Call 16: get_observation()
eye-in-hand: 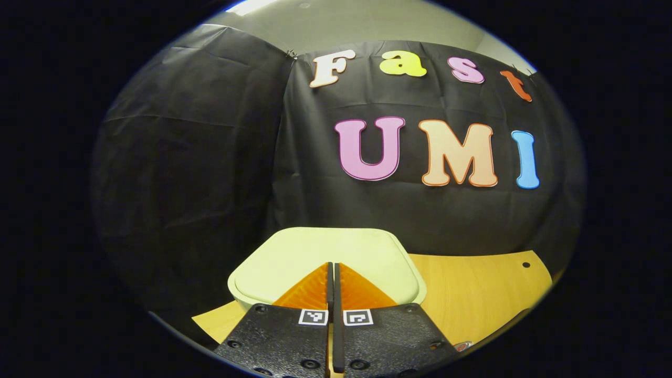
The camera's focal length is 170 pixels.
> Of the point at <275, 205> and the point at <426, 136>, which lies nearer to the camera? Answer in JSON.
{"answer": "point at <426, 136>"}
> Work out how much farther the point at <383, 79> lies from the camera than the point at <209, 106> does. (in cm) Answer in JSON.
{"answer_cm": 19.1}
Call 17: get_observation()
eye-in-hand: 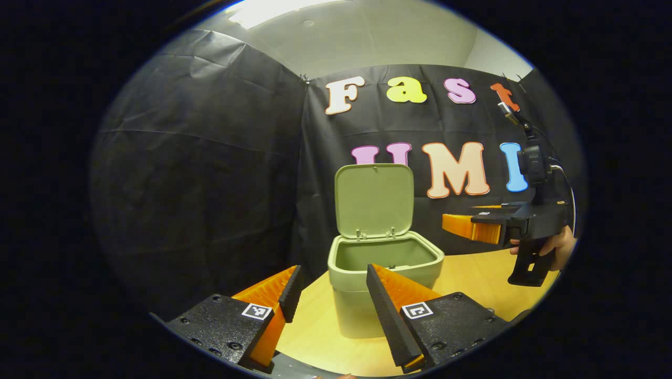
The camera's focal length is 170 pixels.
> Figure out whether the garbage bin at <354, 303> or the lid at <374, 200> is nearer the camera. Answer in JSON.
{"answer": "garbage bin"}
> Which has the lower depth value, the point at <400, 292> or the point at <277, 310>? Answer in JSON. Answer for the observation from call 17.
{"answer": "point at <277, 310>"}
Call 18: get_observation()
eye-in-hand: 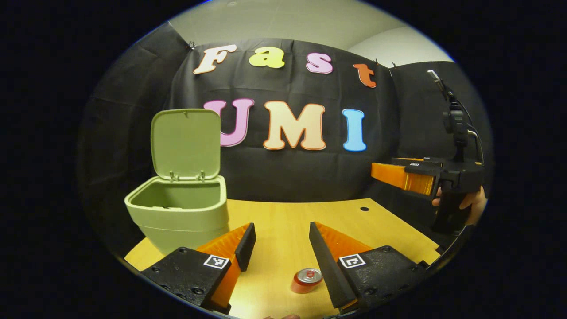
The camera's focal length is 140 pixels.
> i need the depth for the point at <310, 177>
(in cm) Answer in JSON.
{"answer_cm": 77.8}
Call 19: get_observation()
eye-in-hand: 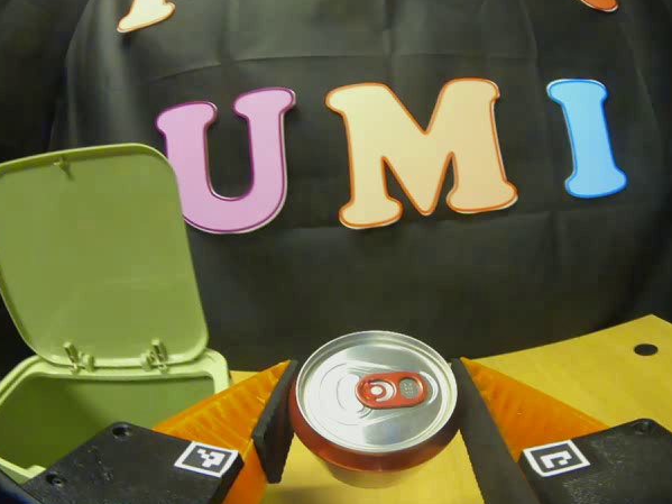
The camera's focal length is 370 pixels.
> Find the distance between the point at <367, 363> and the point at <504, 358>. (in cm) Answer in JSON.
{"answer_cm": 59.7}
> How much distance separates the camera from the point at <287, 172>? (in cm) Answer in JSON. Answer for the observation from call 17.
{"answer_cm": 83.4}
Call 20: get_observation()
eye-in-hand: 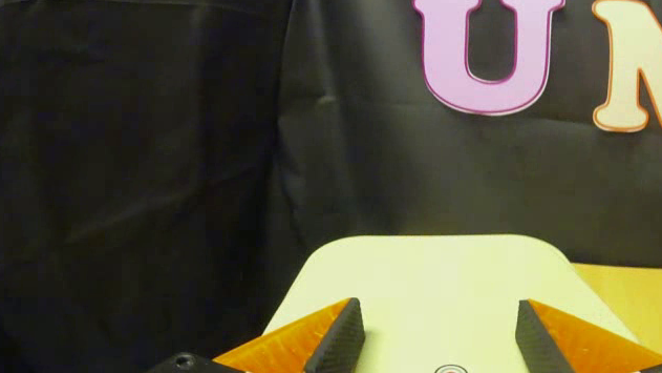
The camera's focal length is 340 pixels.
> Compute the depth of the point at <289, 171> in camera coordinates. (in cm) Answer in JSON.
{"answer_cm": 89.8}
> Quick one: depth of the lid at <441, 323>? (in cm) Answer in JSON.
{"answer_cm": 15.7}
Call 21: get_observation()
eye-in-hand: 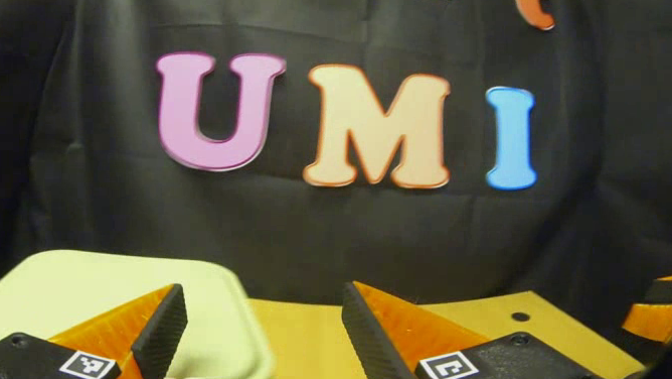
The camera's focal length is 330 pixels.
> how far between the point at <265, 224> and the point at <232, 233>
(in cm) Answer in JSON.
{"answer_cm": 8.1}
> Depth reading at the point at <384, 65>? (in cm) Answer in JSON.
{"answer_cm": 67.0}
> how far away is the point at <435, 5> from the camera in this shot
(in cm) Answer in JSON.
{"answer_cm": 66.4}
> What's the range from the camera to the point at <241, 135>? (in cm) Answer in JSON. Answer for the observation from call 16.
{"answer_cm": 56.8}
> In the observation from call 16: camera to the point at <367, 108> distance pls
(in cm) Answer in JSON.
{"answer_cm": 62.3}
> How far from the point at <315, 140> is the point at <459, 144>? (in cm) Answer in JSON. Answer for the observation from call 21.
{"answer_cm": 34.0}
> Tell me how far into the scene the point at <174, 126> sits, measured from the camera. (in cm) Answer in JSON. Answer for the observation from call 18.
{"answer_cm": 25.9}
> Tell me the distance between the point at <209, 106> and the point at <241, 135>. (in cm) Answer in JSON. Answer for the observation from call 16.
{"answer_cm": 20.9}
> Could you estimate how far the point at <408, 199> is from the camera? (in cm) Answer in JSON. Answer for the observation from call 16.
{"answer_cm": 61.3}
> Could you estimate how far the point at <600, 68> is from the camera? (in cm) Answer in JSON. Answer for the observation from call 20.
{"answer_cm": 40.7}
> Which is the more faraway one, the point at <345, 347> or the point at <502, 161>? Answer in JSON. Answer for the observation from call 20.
{"answer": "point at <502, 161>"}
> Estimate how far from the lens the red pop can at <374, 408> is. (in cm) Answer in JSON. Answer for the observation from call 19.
{"answer_cm": 11.3}
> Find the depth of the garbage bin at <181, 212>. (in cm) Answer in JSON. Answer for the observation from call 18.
{"answer_cm": 15.8}
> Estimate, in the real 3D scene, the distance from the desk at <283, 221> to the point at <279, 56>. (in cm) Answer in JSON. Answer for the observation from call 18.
{"answer_cm": 104.4}
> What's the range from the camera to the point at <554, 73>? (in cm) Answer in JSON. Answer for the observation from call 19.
{"answer_cm": 52.1}
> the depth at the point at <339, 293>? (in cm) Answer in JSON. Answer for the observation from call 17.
{"answer_cm": 24.4}
